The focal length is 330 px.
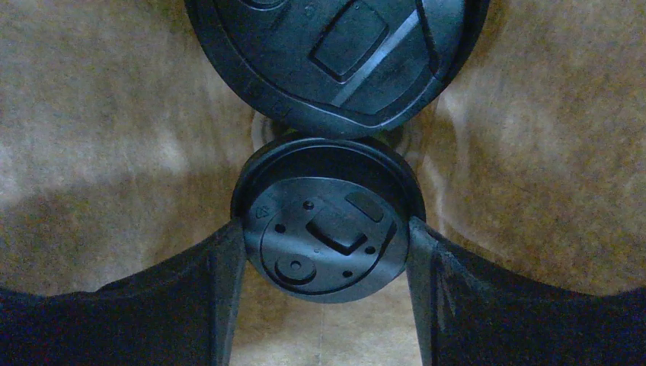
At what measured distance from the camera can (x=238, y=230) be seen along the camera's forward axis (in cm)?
12.7

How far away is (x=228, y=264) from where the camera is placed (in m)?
0.113

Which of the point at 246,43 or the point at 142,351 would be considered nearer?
the point at 142,351

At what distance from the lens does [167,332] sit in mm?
72

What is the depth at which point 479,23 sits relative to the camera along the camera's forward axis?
0.107m

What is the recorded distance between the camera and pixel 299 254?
0.466 feet

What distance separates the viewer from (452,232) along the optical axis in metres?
0.163

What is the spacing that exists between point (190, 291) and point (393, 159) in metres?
0.089

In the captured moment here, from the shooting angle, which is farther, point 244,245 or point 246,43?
point 244,245

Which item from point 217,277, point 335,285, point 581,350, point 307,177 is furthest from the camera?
point 335,285

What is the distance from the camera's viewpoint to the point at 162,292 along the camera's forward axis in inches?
2.77

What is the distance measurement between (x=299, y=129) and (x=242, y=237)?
5.0cm

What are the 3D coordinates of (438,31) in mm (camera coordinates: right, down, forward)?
(35, -50, 105)

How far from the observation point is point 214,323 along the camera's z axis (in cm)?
10.0

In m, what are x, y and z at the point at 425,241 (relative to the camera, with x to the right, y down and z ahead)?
(0.033, 0.018, 0.114)

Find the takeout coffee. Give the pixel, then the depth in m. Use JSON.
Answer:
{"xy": [324, 252], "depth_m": 0.141}

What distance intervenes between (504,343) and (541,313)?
0.050 ft
